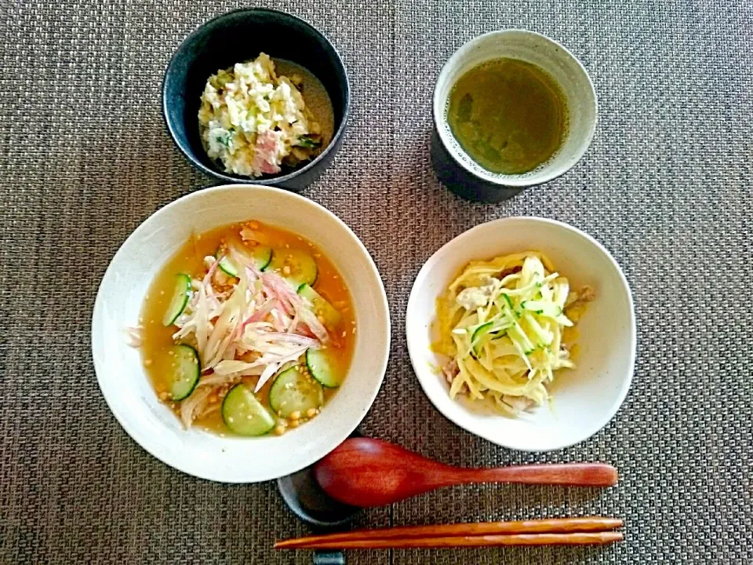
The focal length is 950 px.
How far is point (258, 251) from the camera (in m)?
0.59
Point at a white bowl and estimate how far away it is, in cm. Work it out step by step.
Pixel: (139, 387)
Opposite edges: (139, 443), (336, 217)
Apparent size = sqrt((336 - 139)^2 + (443 - 217)^2) = 300 px
Real size ≈ 17.7 cm
Depth = focal length * real size / apparent size = 950 * 17.7 / 300 = 56.0 cm
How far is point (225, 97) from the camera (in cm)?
58.9
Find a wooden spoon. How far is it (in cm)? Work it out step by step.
Pixel: (422, 473)
Opposite edges: (314, 473), (615, 475)
Apparent size = sqrt((615 - 314)^2 + (475 - 473)^2) = 301 px
Real size ≈ 18.1 cm
Depth = focal length * real size / apparent size = 950 * 18.1 / 301 = 57.1 cm
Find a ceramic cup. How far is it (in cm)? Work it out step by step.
Pixel: (544, 60)
Opposite edges: (450, 188), (565, 49)
Apparent size = sqrt((565 - 450)^2 + (188 - 49)^2) = 180 px
Real size ≈ 11.0 cm
Depth = focal length * real size / apparent size = 950 * 11.0 / 180 = 58.1 cm
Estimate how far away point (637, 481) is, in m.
0.61
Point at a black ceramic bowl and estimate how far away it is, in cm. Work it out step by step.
Pixel: (239, 49)
Opposite edges: (162, 89), (346, 74)
Apparent size = sqrt((346 - 162)^2 + (89 - 74)^2) = 185 px
Real size ≈ 11.5 cm
Depth = focal length * real size / apparent size = 950 * 11.5 / 185 = 59.1 cm
